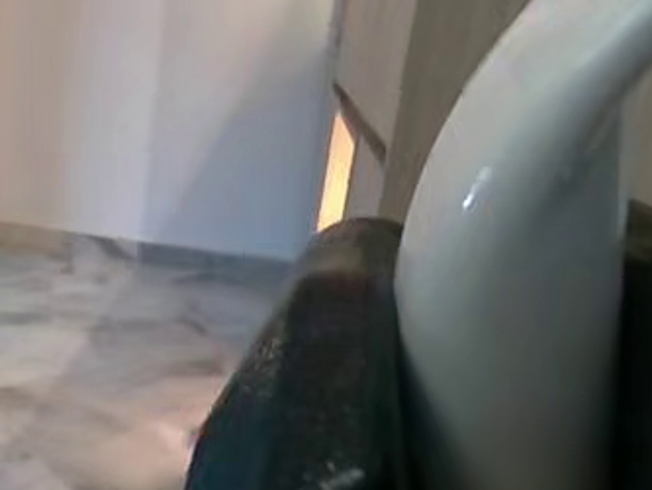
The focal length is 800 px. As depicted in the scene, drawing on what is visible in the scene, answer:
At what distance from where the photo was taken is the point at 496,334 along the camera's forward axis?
62mm

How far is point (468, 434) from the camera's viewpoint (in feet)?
0.215

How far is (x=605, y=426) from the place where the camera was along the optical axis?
0.066 metres

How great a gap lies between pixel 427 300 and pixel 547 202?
1.2 cm

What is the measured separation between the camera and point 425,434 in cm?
6.7

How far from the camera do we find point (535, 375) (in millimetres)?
63

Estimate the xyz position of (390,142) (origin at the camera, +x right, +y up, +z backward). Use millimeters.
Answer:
(61, 97, -743)

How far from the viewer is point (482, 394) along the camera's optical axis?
0.064m

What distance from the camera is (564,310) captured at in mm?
62

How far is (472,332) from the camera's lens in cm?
6.3

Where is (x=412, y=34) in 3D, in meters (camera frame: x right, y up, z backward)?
(0.078, 0.191, -0.712)
